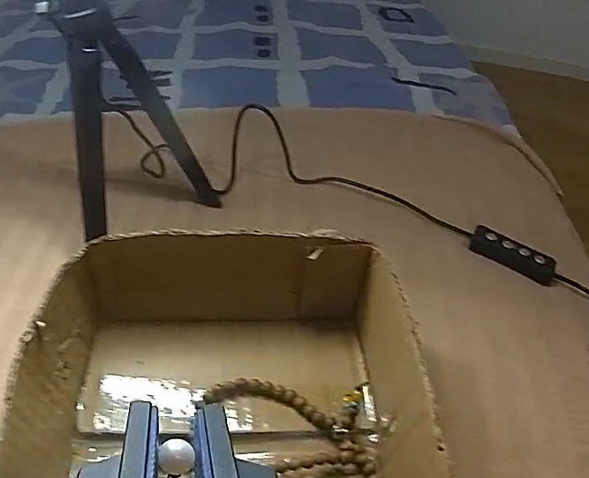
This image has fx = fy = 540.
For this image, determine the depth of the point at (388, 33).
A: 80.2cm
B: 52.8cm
A
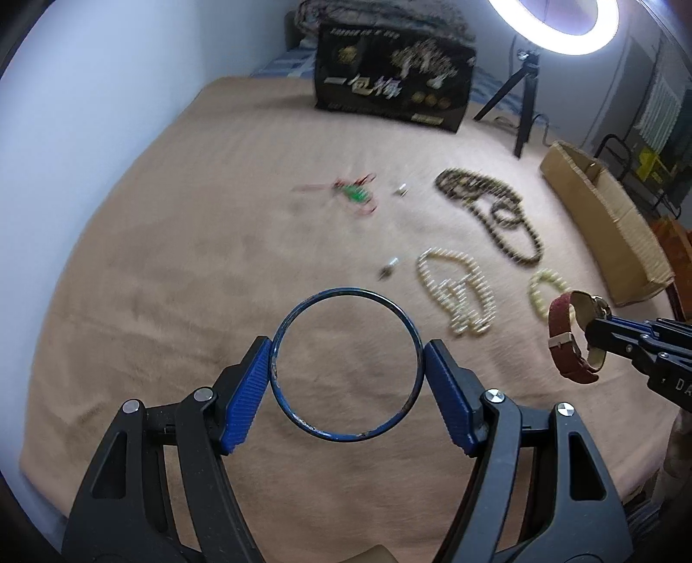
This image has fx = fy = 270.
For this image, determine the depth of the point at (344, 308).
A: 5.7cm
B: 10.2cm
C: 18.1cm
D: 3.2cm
C
